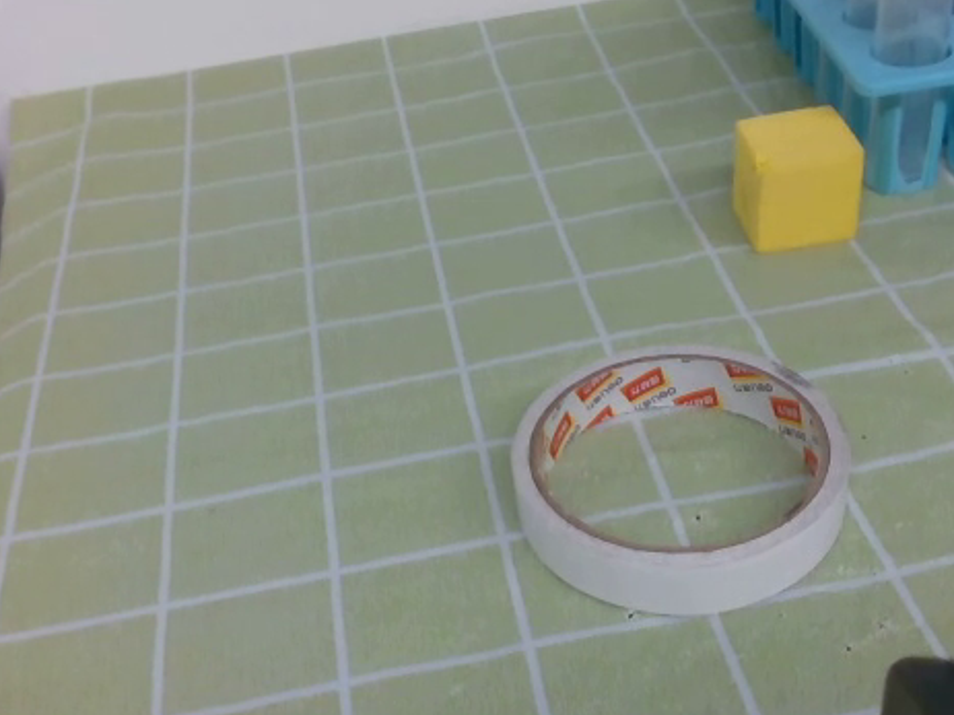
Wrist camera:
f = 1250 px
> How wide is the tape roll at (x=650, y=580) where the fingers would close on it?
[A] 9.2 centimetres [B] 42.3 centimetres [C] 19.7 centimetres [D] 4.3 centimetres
A
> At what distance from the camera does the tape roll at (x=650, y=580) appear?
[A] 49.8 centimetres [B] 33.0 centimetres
B
